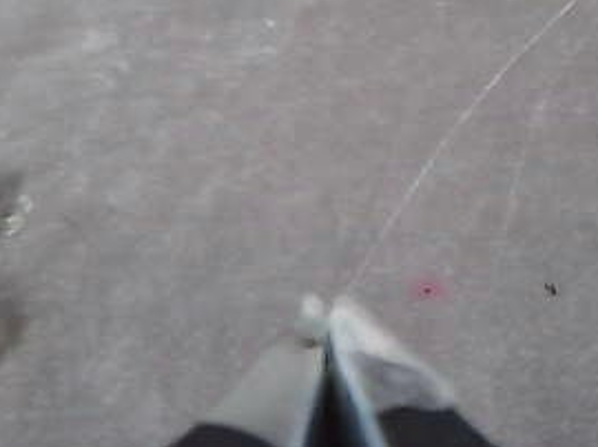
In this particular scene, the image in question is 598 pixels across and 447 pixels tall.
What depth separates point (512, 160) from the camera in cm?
35.5

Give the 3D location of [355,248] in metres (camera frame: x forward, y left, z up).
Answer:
(0.331, -0.019, -0.008)

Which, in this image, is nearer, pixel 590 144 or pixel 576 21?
pixel 590 144

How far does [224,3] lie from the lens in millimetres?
491

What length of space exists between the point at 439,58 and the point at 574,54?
0.056m

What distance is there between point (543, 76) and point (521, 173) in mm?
66

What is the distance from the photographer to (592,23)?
1.384ft

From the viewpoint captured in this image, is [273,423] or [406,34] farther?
[406,34]

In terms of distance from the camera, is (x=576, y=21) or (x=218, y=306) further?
(x=576, y=21)

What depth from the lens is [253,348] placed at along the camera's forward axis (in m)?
0.302

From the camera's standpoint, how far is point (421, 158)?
36.5 centimetres

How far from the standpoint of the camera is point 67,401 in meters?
0.297

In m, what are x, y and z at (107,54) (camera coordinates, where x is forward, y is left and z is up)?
(0.465, 0.090, 0.079)

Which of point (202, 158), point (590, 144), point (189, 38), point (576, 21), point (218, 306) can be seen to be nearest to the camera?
point (218, 306)

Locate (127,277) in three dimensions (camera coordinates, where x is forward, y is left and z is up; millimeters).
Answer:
(336, 57, -18)

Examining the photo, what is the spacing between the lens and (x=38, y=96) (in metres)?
0.443

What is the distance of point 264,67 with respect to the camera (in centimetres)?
43.4

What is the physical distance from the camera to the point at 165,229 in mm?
353

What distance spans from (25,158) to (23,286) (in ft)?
0.266

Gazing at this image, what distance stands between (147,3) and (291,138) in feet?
0.520

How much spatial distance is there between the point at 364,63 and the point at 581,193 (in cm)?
12.7

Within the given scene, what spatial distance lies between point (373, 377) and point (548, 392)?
0.581ft

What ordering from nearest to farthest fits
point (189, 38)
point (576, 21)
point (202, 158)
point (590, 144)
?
point (590, 144) < point (202, 158) < point (576, 21) < point (189, 38)
